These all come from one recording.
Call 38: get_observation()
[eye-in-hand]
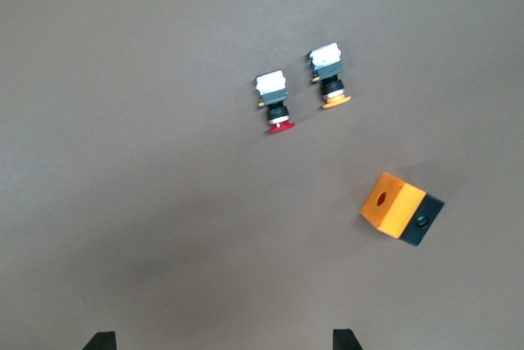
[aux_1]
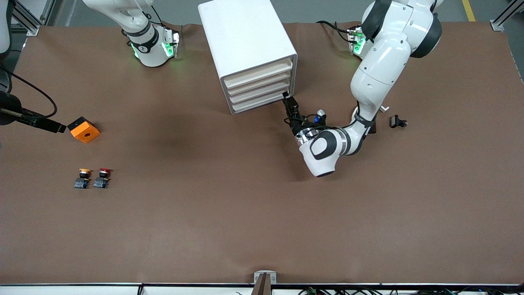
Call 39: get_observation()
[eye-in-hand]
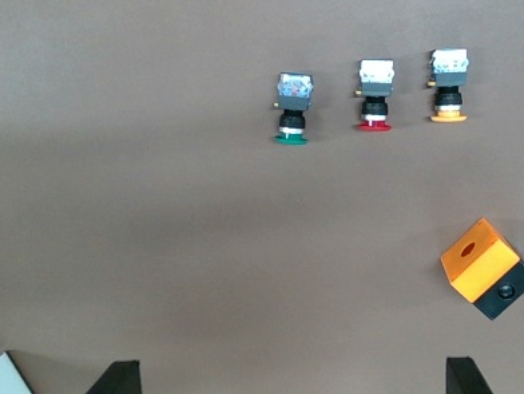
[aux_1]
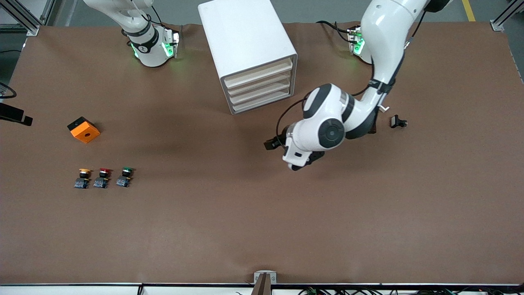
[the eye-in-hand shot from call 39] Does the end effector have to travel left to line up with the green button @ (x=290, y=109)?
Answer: yes
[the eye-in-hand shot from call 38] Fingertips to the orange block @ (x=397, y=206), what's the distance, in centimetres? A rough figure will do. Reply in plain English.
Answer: Distance from the claw tips to the orange block @ (x=397, y=206) is estimated at 38 cm.
